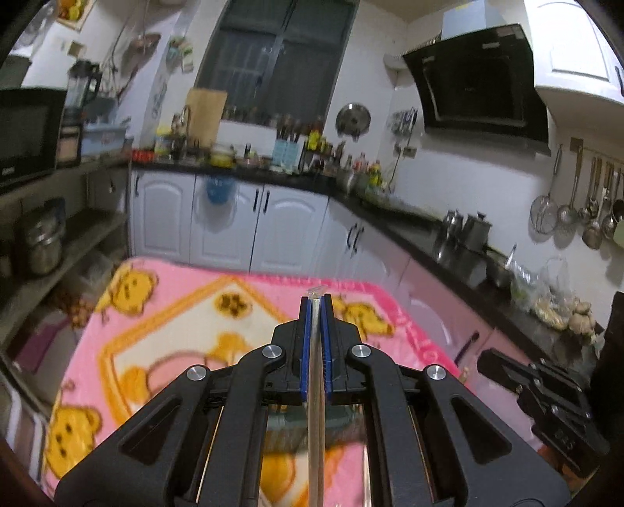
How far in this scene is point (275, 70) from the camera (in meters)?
1.61

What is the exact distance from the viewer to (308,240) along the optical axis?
1.57 metres

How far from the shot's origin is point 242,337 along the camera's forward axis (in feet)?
1.43

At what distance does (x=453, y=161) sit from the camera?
3.933 ft

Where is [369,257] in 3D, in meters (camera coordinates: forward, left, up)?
(1.015, -0.247, -0.037)

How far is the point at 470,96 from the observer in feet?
2.79

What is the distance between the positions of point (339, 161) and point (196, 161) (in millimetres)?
1097

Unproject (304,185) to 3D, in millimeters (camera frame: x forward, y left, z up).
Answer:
(1415, 44, 379)

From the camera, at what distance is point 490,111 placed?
0.78m

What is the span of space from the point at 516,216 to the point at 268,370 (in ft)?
4.02

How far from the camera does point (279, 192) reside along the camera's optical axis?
1.39 m

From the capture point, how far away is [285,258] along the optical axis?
159.6 cm

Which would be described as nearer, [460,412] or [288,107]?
[460,412]

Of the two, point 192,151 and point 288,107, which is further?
point 288,107

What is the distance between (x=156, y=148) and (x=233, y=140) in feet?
2.04

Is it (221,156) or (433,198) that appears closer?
(433,198)

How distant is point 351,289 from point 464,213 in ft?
2.89
